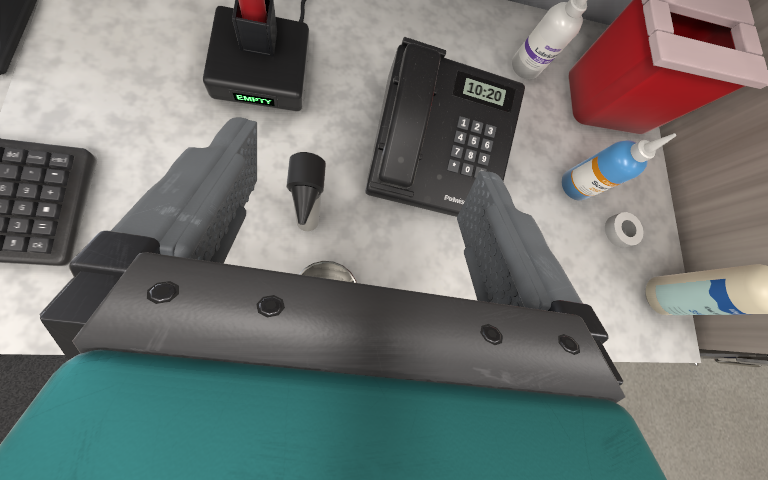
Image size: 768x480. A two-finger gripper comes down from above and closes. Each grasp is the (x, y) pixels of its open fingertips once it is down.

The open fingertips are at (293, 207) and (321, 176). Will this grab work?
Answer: No

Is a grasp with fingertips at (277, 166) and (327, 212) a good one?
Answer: Yes

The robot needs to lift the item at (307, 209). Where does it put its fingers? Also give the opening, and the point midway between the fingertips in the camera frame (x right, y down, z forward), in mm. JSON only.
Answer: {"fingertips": [[274, 193], [333, 201]], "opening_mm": 53, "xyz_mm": [-73, -39, 308]}

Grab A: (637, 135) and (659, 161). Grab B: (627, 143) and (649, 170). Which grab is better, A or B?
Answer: A

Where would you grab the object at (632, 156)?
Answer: [[634, 130], [657, 168]]

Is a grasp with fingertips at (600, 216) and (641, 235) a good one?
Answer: Yes

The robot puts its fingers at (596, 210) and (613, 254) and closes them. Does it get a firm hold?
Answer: No

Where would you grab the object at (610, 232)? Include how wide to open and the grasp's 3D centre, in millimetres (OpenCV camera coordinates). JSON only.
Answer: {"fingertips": [[611, 209], [629, 252]], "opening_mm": 74, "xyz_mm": [379, -15, 540]}

